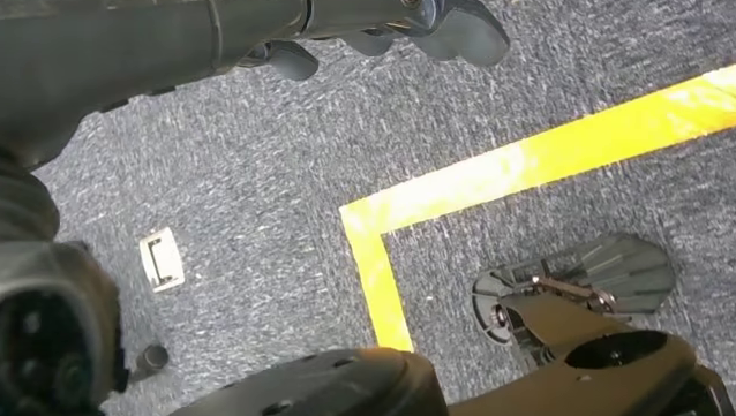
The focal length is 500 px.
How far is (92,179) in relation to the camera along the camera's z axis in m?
0.871

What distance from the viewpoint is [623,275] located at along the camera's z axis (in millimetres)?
439

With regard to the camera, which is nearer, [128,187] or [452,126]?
[452,126]

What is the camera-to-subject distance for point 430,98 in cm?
53.1

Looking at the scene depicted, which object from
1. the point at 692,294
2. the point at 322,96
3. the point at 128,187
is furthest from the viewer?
the point at 128,187

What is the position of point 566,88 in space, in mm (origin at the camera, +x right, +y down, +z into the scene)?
(188, -113, 462)

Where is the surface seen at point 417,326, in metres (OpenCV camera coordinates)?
(0.057, 0.136, 0.570)

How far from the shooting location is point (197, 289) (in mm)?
763

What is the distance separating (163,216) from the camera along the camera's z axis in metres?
0.783

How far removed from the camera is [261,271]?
0.692 m

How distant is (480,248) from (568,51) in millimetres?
212

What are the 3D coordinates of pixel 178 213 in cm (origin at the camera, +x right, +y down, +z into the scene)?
(-28.8, 0.9, 76.7)

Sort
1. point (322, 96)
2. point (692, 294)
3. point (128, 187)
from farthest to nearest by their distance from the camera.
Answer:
point (128, 187)
point (322, 96)
point (692, 294)

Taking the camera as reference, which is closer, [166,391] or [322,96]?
[322,96]

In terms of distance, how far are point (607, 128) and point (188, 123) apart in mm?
567

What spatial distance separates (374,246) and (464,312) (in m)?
0.130

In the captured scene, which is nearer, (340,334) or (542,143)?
(542,143)

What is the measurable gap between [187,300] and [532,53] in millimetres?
606

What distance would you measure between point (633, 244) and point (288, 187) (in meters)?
0.406

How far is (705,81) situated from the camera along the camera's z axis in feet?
1.334

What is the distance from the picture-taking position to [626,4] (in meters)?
0.431

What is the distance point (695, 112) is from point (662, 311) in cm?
17.6

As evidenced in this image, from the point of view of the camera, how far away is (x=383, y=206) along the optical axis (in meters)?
0.578
